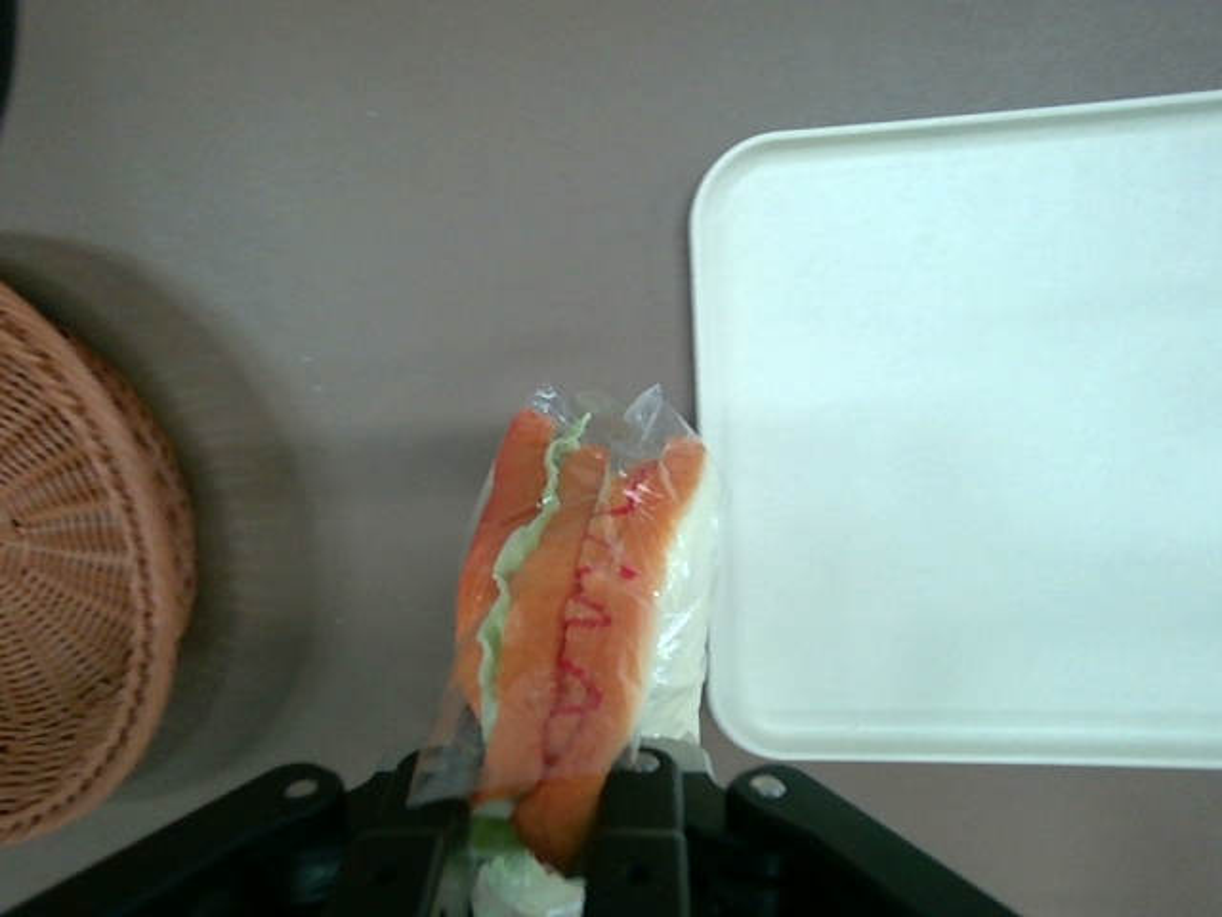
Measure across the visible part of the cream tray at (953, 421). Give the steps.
Real span ≈ 27.0 cm
Edges: (955, 119), (955, 761)
Span in the image = 761 - 119 = 642 px
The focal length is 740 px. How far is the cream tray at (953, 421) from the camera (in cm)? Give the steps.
Distance from the camera = focal length × real span / span in the image = 740 × 27.0 / 642 = 31.1 cm
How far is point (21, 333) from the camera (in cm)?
29.1
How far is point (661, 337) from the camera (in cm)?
31.6
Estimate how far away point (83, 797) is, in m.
0.334
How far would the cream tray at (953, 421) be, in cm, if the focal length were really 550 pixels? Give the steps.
Distance from the camera = focal length × real span / span in the image = 550 × 27.0 / 642 = 23.1 cm
